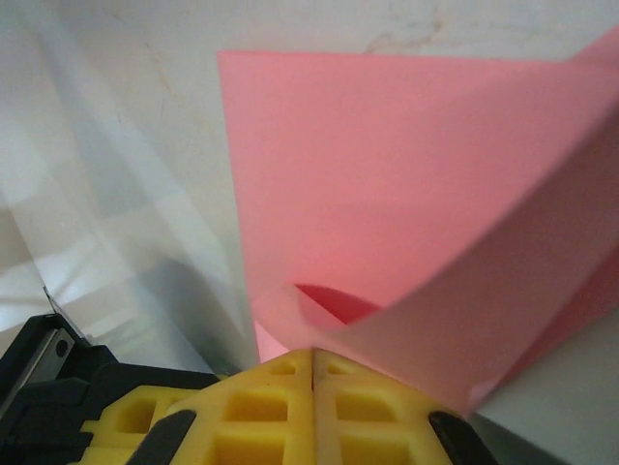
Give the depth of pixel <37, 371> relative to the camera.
roughly 12.7 cm
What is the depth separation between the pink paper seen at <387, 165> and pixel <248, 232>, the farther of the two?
roughly 3.7 cm
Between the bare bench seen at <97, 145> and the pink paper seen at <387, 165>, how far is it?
roughly 14.4 cm
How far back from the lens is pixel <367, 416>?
roughly 7.3 cm
